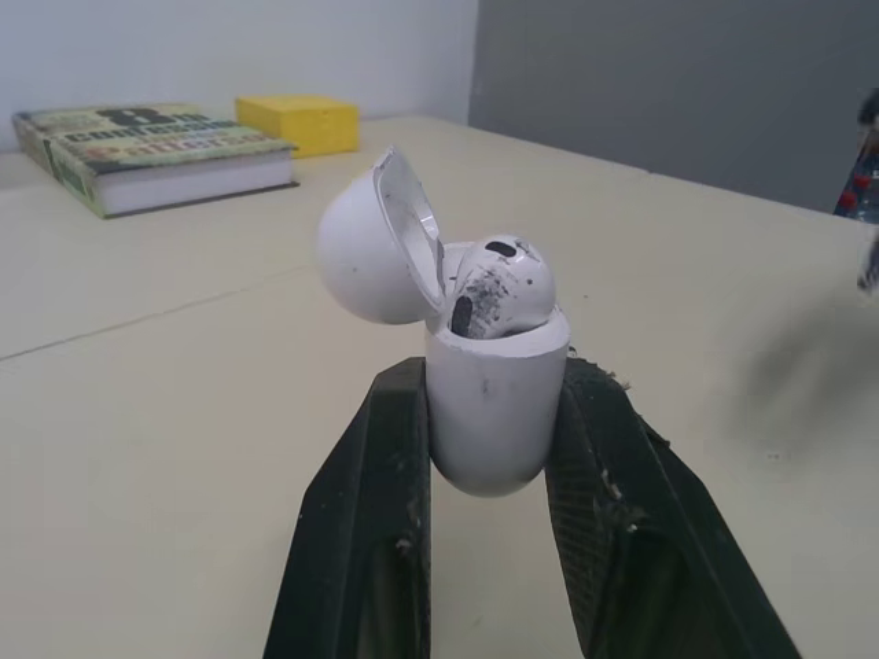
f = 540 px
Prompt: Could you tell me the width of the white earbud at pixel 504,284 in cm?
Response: ~1.4 cm

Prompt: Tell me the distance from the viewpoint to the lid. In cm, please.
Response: ~6.8 cm

